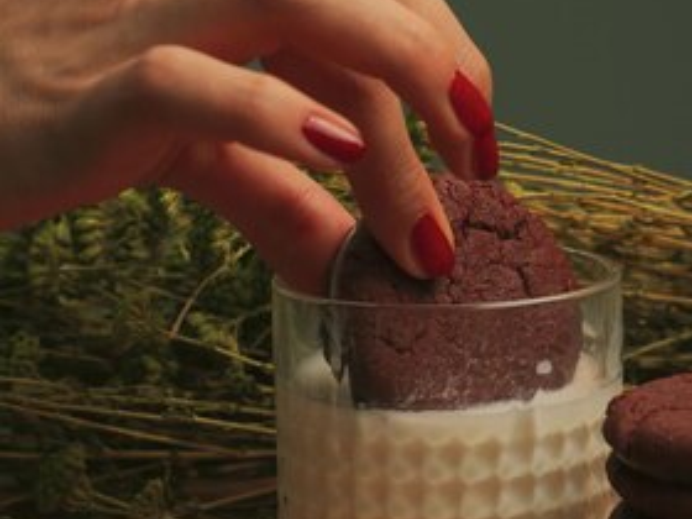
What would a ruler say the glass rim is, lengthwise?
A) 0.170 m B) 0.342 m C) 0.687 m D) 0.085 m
D

